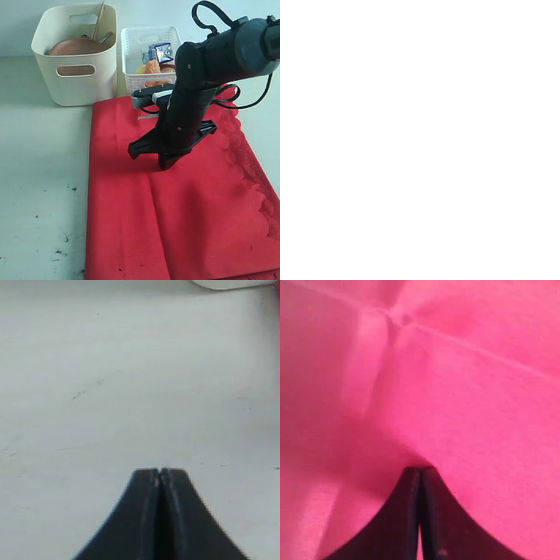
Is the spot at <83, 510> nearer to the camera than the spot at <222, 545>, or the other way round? the spot at <222, 545>
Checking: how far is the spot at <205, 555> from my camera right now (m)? 0.079 meters
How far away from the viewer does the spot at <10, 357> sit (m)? 0.471 meters
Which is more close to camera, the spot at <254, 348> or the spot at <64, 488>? the spot at <64, 488>
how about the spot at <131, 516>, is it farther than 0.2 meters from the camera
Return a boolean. false
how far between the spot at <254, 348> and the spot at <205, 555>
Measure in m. 0.415 meters
